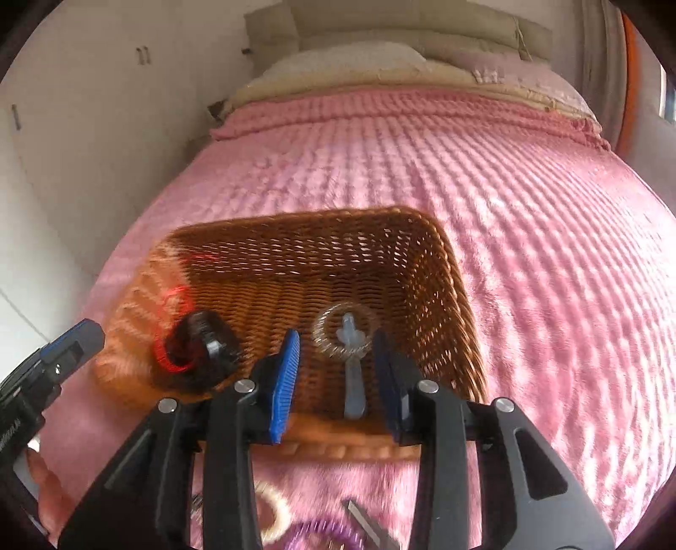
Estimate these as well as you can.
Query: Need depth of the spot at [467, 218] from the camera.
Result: 28.9cm.
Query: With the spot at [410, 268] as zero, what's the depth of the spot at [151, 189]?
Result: 86.7cm.
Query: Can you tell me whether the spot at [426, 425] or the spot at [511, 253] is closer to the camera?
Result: The spot at [426, 425].
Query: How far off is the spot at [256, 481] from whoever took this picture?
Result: 13.5cm.
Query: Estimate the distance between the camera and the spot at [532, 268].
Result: 22.5cm.
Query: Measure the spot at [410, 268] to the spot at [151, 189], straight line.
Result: 144.3cm.
